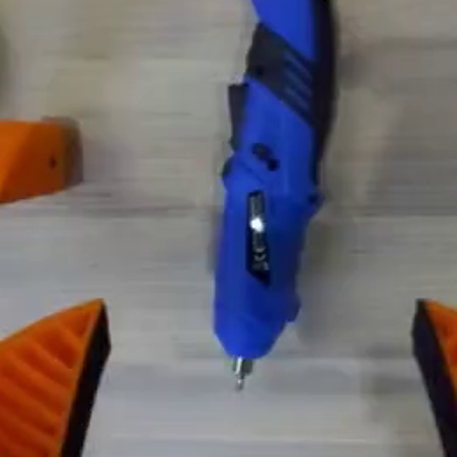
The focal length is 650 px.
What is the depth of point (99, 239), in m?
0.392
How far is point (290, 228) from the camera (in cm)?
34.5
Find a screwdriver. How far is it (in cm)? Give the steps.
Pixel: (274, 156)
Edges: (222, 181), (316, 188)
Apparent size = √((316 − 222)² + (188 − 181)²) = 94 px
True size ≈ 5.0 cm
Distance = focal length × true size / apparent size = 650 × 5.0 / 94 = 34.6 cm
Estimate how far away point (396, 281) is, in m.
0.385
